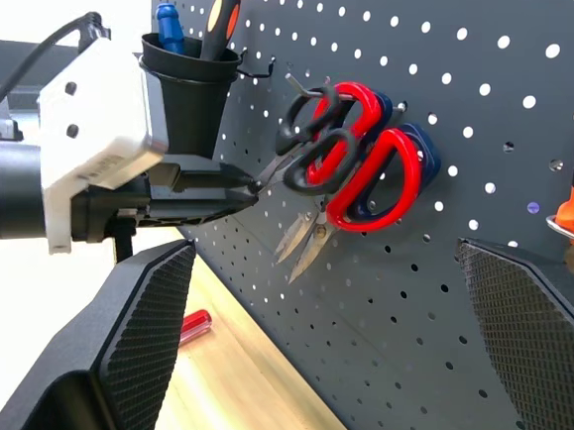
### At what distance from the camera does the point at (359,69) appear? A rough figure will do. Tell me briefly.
The range from the camera to the point at (359,69) is 10 in.

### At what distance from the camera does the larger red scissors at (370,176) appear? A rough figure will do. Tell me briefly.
The range from the camera to the larger red scissors at (370,176) is 9 in.

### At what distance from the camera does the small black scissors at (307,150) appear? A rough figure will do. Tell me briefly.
The range from the camera to the small black scissors at (307,150) is 9 in.

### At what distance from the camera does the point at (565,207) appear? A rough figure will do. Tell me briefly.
The range from the camera to the point at (565,207) is 6 in.

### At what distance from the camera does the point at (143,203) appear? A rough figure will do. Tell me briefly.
The range from the camera to the point at (143,203) is 8 in.

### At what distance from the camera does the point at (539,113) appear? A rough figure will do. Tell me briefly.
The range from the camera to the point at (539,113) is 7 in.

